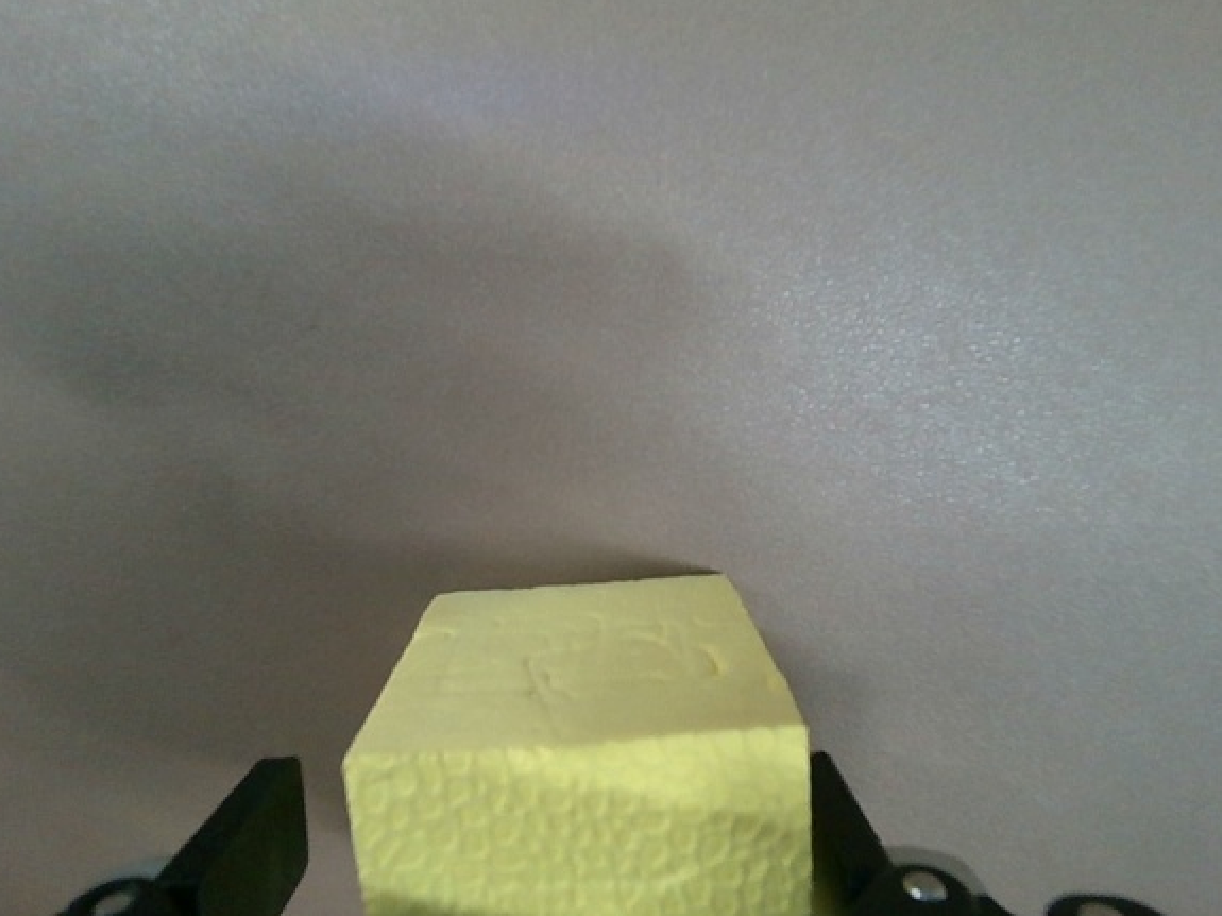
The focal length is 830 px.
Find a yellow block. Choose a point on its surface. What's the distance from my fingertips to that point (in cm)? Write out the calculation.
Where the fingertips would meet: at (547, 766), depth ~ 16.4 cm
Yellow block: at (576, 770), depth ~ 10.2 cm
Ahead = object depth - fingertip depth = 10.2 - 16.4 = -6.2 cm
Right of the fingertips ~ 0.8 cm
Down from the fingertips ~ -2.2 cm
Total distance = sqrt(ahead**2 + right**2 + down**2) = sqrt((-6.2)**2 + 0.8**2 + (-2.2)**2) = 6.6 cm
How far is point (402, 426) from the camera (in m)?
0.157
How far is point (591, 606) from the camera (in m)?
0.150
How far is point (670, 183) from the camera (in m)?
0.148
